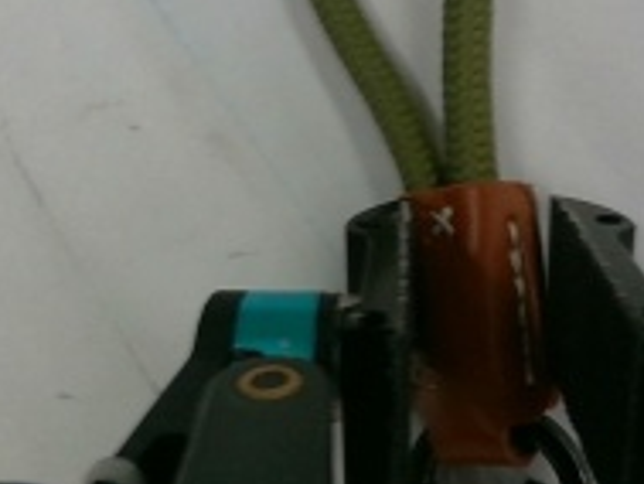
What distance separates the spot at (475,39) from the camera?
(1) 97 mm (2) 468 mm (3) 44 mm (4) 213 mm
1
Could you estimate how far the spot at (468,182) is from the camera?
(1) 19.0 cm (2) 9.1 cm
2
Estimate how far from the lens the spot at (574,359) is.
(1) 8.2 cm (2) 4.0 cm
1
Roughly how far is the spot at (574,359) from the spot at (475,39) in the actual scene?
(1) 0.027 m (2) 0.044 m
2
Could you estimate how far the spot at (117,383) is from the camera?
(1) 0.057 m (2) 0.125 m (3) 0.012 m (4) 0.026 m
2
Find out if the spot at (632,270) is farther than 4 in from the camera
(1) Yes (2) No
2
